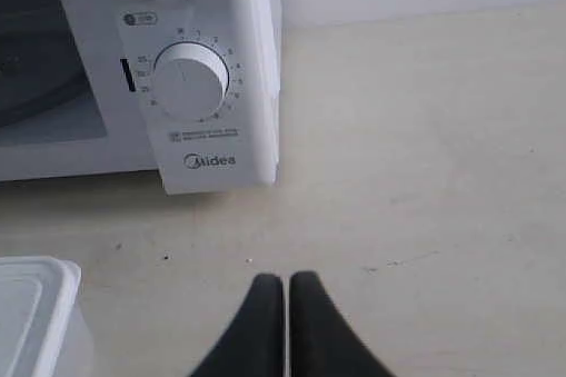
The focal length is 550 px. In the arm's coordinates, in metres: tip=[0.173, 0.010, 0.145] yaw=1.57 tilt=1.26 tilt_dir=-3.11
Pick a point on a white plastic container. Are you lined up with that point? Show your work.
White plastic container: at (13, 351)
Spot straight below the gripper: below the image
Gap right in the image ≈ -0.132 m
Gap up in the image ≈ 0.071 m
Image right, in the arm's axes = (cos(yaw), sin(yaw)) = (cos(1.57), sin(1.57)) = (0.001, 1.000)
Image up, in the arm's axes = (-sin(yaw), cos(yaw)) = (-1.000, 0.001)
Move = gap right · image right + gap up · image up = -0.132 · (0.001, 1.000) + 0.071 · (-1.000, 0.001) = (-0.071, -0.132) m
New position = tip + move = (0.173, 0.010) + (-0.071, -0.132) = (0.102, -0.122) m
Length of the move = √((-0.071)² + (-0.132)²) = 0.150 m
Lined up (within 0.02 m)? 0.150 ≥ 0.02, so no
